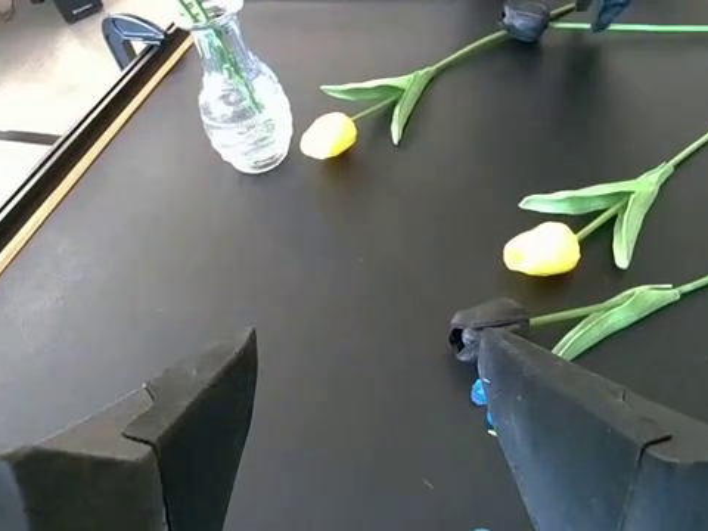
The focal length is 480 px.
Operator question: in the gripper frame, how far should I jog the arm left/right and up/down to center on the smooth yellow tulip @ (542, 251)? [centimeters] Move 11.6 centimeters right and 3.2 centimeters down.
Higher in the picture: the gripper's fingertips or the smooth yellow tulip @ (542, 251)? In the picture, the smooth yellow tulip @ (542, 251) appears higher than the gripper's fingertips.
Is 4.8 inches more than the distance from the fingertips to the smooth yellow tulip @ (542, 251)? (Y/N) N
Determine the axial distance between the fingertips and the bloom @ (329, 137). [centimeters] About 31.0 centimeters, forward only.
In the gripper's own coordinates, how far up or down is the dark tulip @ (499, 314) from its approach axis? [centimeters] You'd move 5.8 centimeters down.
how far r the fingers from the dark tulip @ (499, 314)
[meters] I'd put it at 0.175 meters.
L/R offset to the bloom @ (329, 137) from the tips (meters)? Just about 0.012 meters left.
